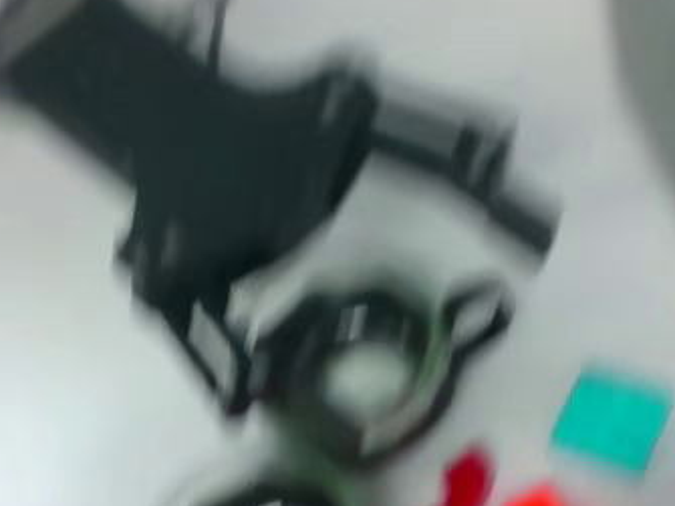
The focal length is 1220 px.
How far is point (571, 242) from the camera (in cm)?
46.8
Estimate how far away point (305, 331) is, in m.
0.46
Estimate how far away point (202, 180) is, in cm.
34.9
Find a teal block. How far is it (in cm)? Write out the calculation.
Pixel: (613, 414)
Edges: (566, 401), (659, 435)
Size in the image = √((659 − 566)² + (435 − 401)²) = 99 px
Physical size ≈ 3.3 cm
Distance from the camera = focal length × physical size ÷ size in the image = 1220 × 3.3 ÷ 99 = 40.7 cm
